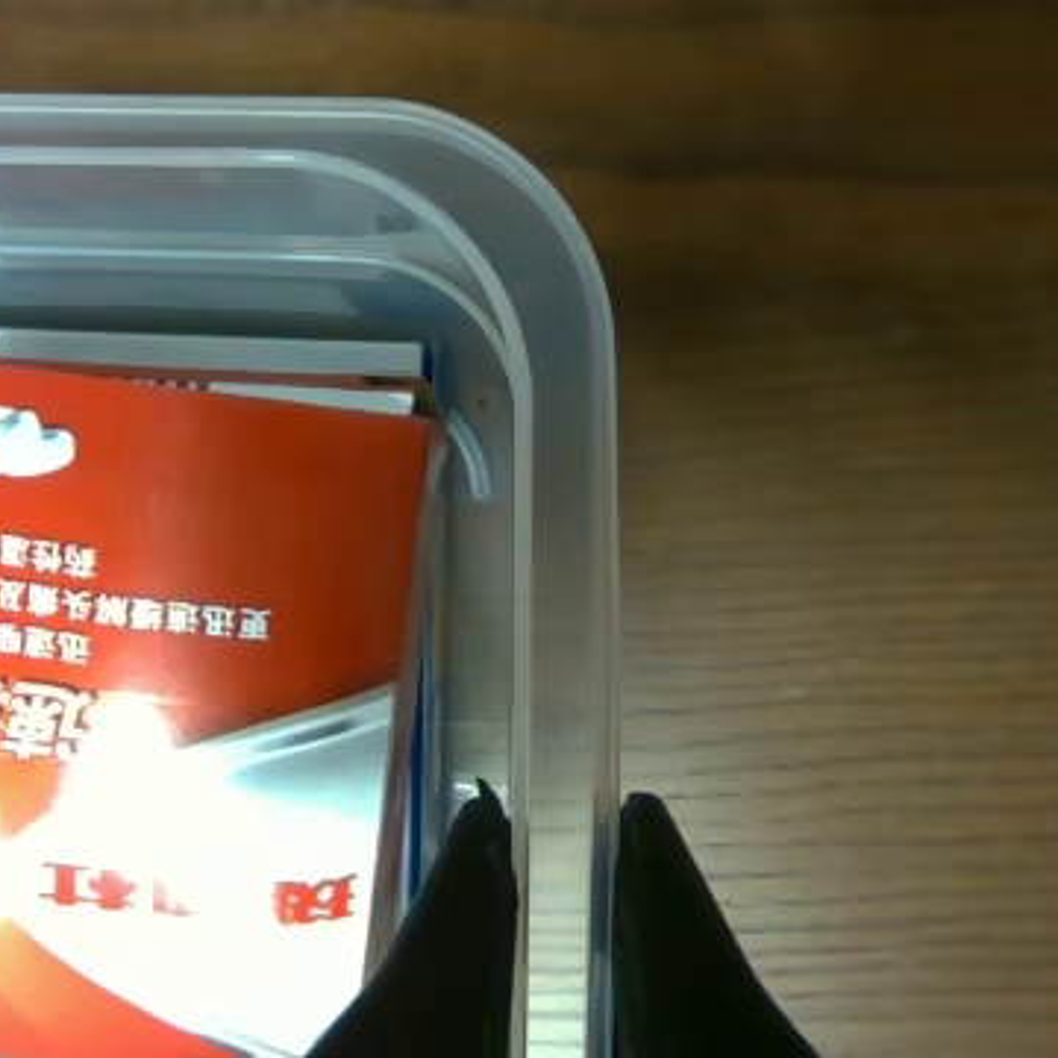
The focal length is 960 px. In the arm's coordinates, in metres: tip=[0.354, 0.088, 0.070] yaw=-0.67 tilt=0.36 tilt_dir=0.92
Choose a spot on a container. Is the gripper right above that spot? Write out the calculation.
Container: pixel (298, 218)
Where the gripper would land: (571, 685)
Offset right in the image ≈ -0.051 m
Offset up in the image ≈ 0.085 m
Image right, in the arm's axes = (cos(yaw), sin(yaw)) = (cos(-0.67), sin(-0.67)) = (0.784, -0.621)
Image up, in the arm's axes = (-sin(yaw), cos(yaw)) = (0.621, 0.784)
Move = offset right · image right + offset up · image up = -0.051 · (0.784, -0.621) + 0.085 · (0.621, 0.784) = (0.013, 0.098) m
New position = tip + move = (0.354, 0.088) + (0.013, 0.098) = (0.367, 0.186) m
Distance to move = √(0.013² + 0.098²) = 0.099 m
Lined up (within 0.02 m)? 0.099 ≥ 0.02, so no
